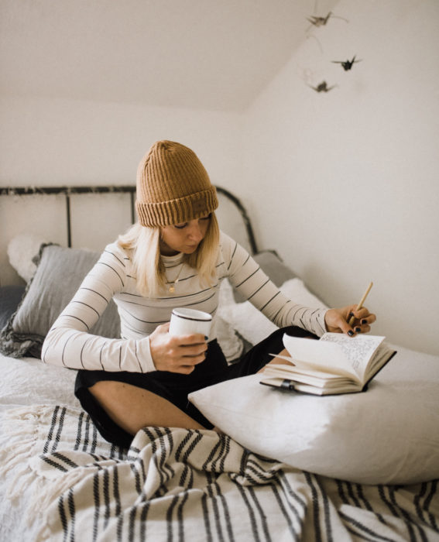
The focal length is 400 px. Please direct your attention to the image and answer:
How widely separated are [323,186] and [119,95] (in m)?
1.10

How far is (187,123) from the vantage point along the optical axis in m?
2.20

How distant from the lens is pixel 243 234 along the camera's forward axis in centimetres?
243

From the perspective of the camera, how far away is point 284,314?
4.03 feet

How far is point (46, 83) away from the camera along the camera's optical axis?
71.6 inches

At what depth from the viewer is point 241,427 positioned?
84 centimetres

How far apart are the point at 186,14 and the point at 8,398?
1509mm

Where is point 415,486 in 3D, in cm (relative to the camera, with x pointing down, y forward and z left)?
(43, 79, -39)

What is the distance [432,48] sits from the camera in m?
1.22

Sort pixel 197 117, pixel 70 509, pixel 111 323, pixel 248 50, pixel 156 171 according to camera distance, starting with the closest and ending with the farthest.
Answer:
pixel 70 509
pixel 156 171
pixel 111 323
pixel 248 50
pixel 197 117

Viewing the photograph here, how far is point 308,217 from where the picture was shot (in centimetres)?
191

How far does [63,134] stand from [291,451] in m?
1.80

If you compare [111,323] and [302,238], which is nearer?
[111,323]

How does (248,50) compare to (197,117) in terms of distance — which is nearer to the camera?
(248,50)

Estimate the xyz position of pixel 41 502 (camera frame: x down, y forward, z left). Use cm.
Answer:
(42, 72, 32)

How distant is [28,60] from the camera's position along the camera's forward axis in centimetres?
167

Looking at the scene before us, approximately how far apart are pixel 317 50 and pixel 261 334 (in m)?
1.22

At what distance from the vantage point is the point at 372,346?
2.78 ft

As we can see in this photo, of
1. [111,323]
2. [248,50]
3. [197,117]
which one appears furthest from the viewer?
[197,117]

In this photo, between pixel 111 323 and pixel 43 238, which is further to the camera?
pixel 43 238

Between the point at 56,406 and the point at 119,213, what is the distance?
124 cm

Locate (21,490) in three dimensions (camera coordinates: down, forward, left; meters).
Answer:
(0.43, 0.78, 0.38)

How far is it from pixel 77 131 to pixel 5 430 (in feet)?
4.86
